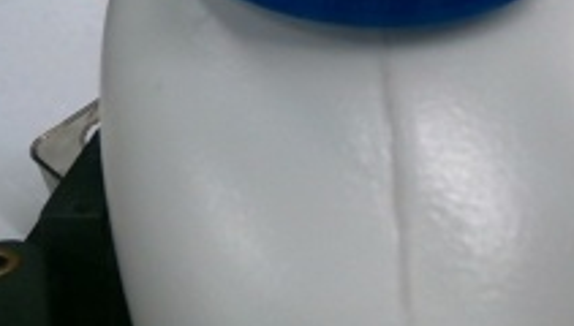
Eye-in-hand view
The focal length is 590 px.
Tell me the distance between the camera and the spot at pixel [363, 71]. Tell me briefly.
It's roughly 7.0 cm from the lens.
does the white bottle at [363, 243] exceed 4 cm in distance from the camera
Yep
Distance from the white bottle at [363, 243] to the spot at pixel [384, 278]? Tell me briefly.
About 0.4 cm apart.
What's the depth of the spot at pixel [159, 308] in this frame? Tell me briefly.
That's 6.7 cm.
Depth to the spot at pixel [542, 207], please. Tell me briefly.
Roughly 6.8 cm.
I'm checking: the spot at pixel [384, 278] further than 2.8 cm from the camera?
Yep
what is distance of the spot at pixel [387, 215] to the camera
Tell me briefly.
Close to 6.5 cm.
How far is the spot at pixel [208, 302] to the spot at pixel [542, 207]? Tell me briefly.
Looks like 3.9 cm.
